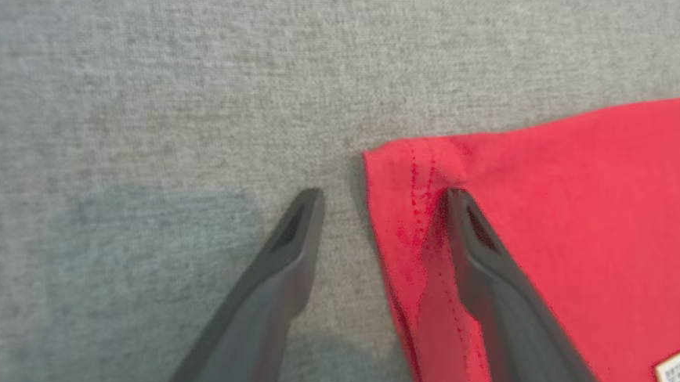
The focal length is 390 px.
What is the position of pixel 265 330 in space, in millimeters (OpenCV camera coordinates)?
(-12, 24, 66)

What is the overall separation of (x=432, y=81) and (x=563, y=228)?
5.8cm

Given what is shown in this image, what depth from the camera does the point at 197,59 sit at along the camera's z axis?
8.2 centimetres

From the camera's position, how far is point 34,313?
7.3cm

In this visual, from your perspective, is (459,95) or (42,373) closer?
(42,373)

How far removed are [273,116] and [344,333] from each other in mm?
51

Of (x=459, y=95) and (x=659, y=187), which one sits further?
(x=659, y=187)

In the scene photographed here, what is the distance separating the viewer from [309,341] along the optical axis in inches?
3.36

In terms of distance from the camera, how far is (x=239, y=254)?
82mm

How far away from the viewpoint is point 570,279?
107mm

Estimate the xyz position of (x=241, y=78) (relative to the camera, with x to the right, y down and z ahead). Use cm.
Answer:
(-2.1, -2.4, 8.4)

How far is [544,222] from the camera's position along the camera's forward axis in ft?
0.345

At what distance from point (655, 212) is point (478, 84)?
79 millimetres

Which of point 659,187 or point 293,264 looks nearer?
point 293,264

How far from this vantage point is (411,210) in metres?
0.094

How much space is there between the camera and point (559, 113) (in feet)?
0.346

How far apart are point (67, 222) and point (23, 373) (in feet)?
0.093

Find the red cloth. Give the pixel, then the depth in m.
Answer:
(654, 207), 0.118 m
